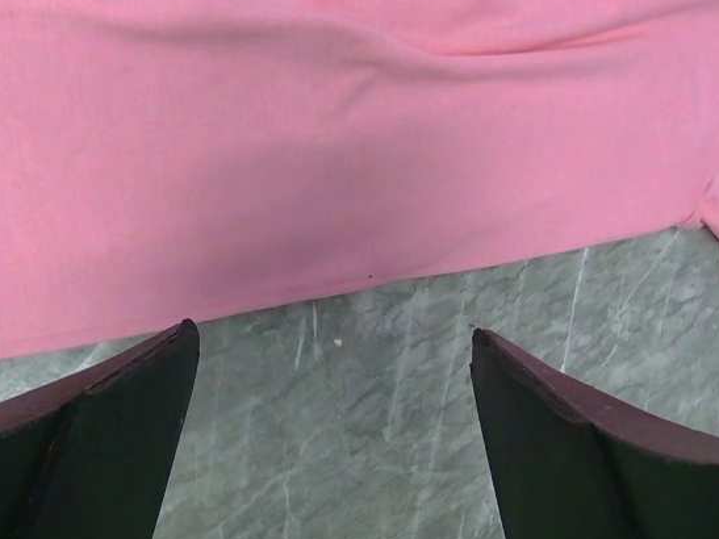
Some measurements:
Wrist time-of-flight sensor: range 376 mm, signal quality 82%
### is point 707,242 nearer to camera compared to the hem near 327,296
No.

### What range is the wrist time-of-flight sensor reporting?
The sensor is reporting a range of 376 mm.

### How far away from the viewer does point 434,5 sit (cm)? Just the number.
23.3

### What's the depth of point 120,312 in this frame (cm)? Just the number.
20.2

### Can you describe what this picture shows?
A pink cloth lies across a grey-green marbled surface, with two dark gripper fingers reaching in from the bottom corners.

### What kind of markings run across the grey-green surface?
Pale, marble-like streaks

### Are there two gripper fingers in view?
Yes, two

